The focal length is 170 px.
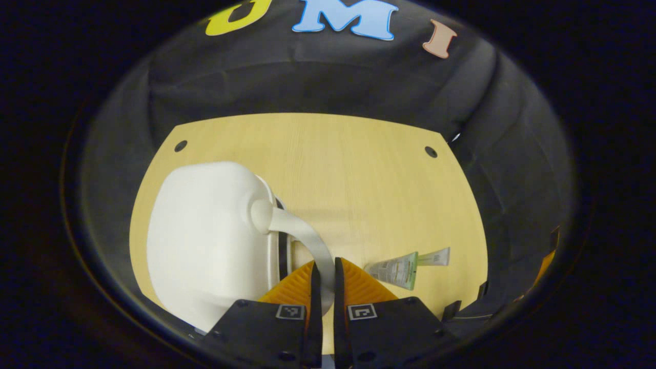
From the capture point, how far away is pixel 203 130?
0.464m

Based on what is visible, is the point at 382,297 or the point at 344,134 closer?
the point at 382,297

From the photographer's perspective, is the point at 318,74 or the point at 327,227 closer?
the point at 327,227

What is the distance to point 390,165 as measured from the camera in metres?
0.501

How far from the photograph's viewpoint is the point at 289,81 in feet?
1.966

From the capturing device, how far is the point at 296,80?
59.9 centimetres

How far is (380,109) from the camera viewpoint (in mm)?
737

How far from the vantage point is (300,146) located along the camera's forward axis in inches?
19.49

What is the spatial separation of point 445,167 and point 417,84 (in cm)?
49.1

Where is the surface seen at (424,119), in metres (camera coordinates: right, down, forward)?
(0.555, -0.453, 0.753)

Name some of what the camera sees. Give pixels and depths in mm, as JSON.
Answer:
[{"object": "pale wooden table", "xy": [359, 169], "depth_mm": 479}]

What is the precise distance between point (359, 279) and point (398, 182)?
1.396ft

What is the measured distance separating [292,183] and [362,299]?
0.378 m

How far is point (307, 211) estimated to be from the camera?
15.39 inches

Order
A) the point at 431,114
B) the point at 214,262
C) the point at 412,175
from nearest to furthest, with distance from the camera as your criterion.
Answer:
the point at 214,262
the point at 412,175
the point at 431,114

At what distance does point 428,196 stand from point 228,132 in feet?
2.356

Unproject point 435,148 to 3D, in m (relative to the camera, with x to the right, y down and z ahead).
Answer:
(0.474, -0.199, 0.591)

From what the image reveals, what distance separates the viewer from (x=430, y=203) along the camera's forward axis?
0.437 metres
